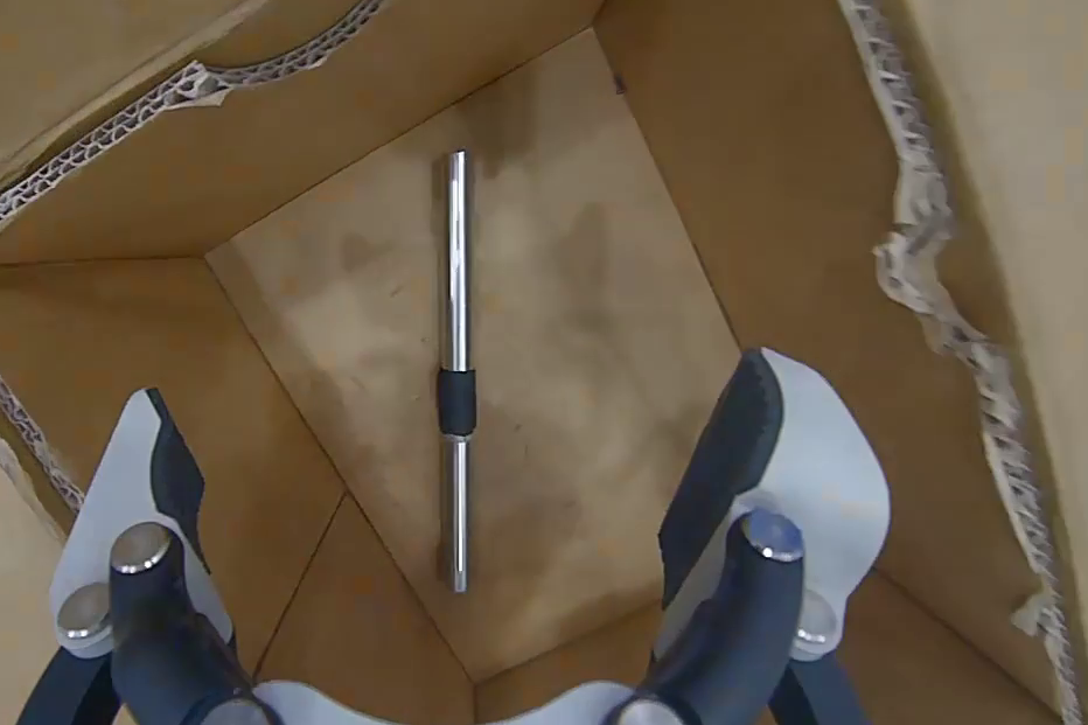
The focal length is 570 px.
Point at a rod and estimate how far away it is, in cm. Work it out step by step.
Location: (457, 382)
Edges: (451, 153), (460, 592)
Span in the image = √((460 − 451)² + (592 − 153)²) = 439 px
Actual span ≈ 22.5 cm
Depth = focal length × actual span ÷ span in the image = 570 × 22.5 ÷ 439 = 29.2 cm
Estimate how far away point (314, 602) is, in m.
0.229
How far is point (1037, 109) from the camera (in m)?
0.118
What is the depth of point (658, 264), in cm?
28.1
